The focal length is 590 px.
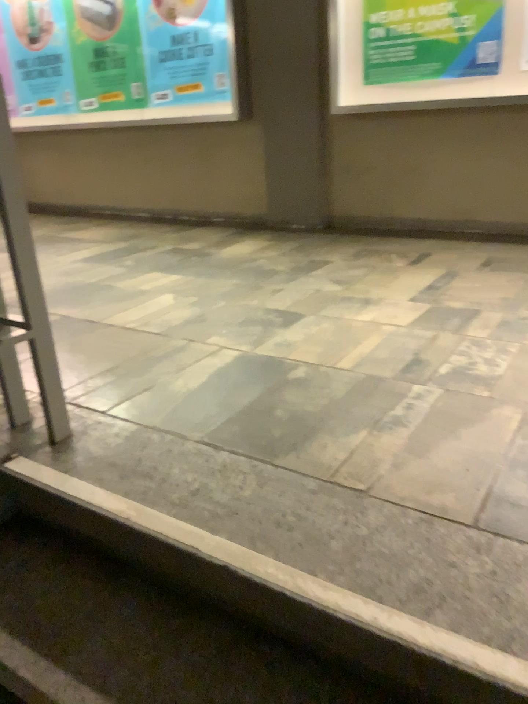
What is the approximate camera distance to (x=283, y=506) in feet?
4.12

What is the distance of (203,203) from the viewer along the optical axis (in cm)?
482

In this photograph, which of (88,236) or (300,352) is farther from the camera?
(88,236)

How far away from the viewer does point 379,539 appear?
3.74 ft

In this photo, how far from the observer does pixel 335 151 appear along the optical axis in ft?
13.2

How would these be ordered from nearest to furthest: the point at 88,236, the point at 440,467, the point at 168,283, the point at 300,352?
the point at 440,467
the point at 300,352
the point at 168,283
the point at 88,236

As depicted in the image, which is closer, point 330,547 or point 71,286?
point 330,547

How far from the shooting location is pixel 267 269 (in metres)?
3.14

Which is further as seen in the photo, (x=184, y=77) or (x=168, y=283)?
(x=184, y=77)

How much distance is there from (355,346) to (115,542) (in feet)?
3.57

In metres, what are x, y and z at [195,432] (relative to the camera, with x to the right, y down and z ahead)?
(-0.18, 0.23, 1.57)

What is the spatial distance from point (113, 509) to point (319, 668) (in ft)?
1.76

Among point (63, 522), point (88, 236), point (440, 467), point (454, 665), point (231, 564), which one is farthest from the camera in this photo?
point (88, 236)

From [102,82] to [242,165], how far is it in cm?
146

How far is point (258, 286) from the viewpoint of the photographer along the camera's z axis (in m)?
2.86

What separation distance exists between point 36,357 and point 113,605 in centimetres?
67

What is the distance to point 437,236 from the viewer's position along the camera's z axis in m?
3.71

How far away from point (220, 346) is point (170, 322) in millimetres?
387

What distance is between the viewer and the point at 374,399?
1.70m

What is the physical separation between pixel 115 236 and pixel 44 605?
3.34 meters

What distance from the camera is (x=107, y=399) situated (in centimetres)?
179

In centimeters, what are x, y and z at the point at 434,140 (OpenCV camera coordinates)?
(107, -127, 367)

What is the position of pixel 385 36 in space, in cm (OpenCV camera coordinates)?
(75, -188, 360)
